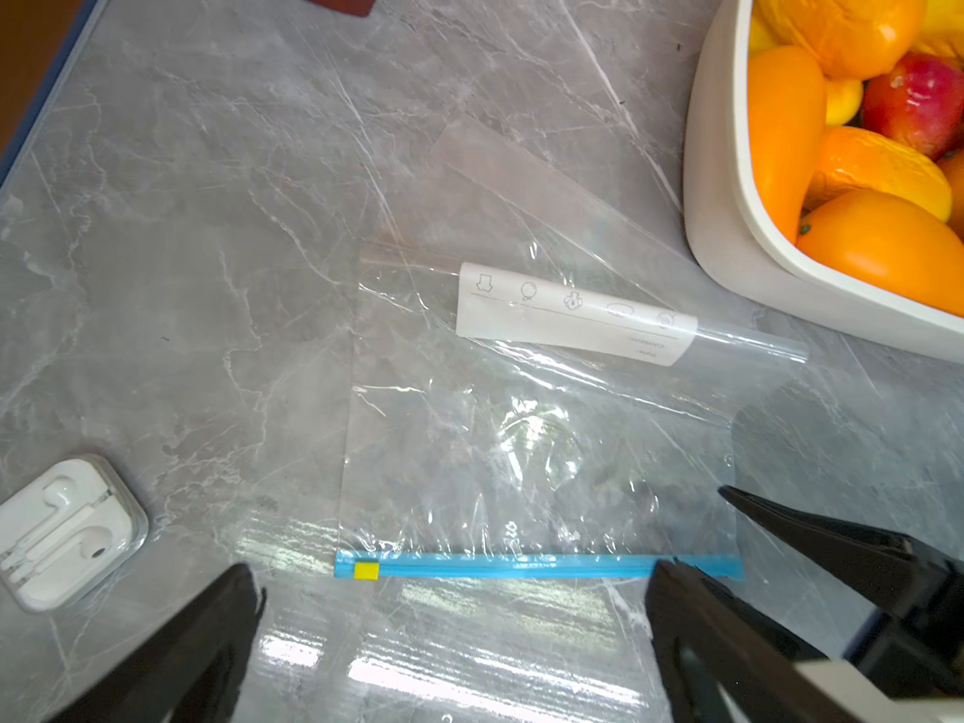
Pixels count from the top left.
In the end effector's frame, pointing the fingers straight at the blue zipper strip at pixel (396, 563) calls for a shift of 3.5 cm left and 12.6 cm down.
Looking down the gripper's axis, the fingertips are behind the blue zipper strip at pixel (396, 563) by 10.1 cm.
